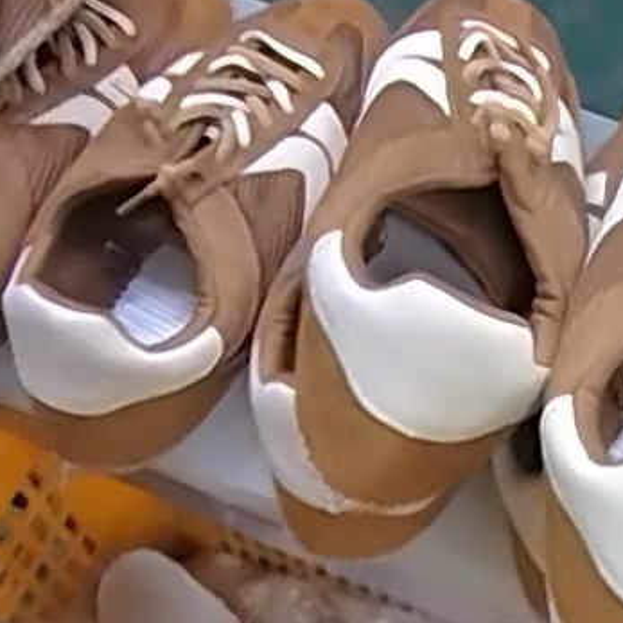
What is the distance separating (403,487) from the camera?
1.175ft

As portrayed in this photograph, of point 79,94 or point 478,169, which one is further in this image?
point 79,94

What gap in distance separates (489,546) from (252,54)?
0.24 meters

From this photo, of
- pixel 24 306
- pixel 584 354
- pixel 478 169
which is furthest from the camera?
pixel 24 306

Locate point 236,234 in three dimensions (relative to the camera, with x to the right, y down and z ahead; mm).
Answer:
(-29, -30, 446)

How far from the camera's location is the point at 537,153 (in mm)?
379

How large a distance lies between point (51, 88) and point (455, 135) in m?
0.20

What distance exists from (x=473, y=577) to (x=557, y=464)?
15.4 cm

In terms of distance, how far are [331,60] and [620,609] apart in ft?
0.97

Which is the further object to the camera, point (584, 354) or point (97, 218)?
point (97, 218)

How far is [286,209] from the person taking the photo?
1.540ft

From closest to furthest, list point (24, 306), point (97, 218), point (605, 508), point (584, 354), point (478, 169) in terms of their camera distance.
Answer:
point (605, 508)
point (584, 354)
point (478, 169)
point (24, 306)
point (97, 218)

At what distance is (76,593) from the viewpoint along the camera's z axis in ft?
2.43

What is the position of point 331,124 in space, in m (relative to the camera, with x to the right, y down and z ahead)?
(0.009, -0.082, 0.497)

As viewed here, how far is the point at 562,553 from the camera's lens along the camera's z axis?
327mm

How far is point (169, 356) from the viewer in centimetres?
41.8

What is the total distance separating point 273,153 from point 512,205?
133mm

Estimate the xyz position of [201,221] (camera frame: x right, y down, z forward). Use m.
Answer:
(-0.042, -0.035, 0.446)

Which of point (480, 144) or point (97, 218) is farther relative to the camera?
point (97, 218)

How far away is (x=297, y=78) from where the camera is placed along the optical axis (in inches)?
19.78

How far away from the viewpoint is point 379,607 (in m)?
0.75

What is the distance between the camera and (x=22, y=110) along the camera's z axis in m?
0.48

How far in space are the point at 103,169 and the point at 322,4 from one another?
153 millimetres
